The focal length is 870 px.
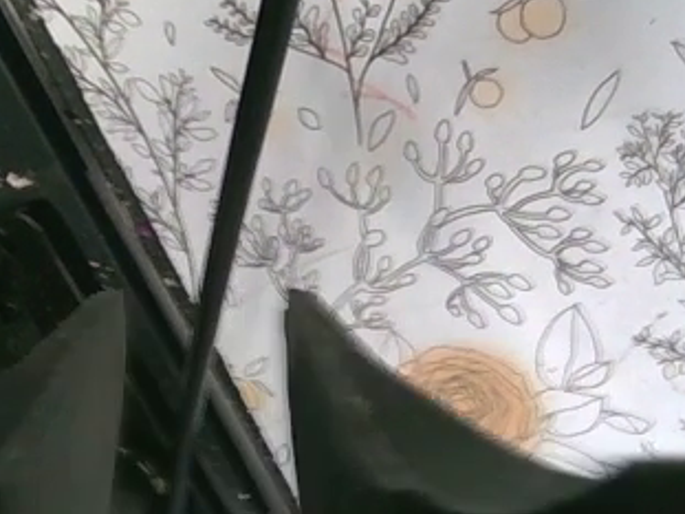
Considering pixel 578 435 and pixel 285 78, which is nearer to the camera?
pixel 285 78

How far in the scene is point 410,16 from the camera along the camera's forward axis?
0.617ft

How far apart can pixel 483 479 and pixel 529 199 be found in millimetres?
136

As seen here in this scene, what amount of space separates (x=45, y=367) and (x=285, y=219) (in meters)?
0.124

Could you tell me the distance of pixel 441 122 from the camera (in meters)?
0.199

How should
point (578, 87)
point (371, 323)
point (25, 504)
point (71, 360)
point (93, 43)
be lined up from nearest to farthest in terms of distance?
point (25, 504), point (71, 360), point (578, 87), point (93, 43), point (371, 323)

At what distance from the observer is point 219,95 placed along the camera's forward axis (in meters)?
0.211

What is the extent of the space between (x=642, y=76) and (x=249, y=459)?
0.167m

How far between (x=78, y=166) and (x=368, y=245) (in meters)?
0.086

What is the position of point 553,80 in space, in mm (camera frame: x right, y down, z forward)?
(44, -37, 188)

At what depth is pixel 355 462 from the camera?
81mm

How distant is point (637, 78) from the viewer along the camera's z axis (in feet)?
0.601

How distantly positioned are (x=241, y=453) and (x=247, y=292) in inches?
2.58

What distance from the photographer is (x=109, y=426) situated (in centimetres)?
10.1

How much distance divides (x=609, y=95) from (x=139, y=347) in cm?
15.5

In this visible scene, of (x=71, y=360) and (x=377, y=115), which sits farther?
(x=377, y=115)

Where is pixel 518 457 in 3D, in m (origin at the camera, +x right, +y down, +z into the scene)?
(0.016, 0.019, 0.086)

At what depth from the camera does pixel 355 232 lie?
0.725 ft

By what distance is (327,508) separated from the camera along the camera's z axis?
0.256 feet

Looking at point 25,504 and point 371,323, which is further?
point 371,323

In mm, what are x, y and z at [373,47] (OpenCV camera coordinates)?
(7, -47, 194)

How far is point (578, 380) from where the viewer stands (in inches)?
8.91

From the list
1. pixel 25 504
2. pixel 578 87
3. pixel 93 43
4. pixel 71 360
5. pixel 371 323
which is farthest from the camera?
pixel 371 323
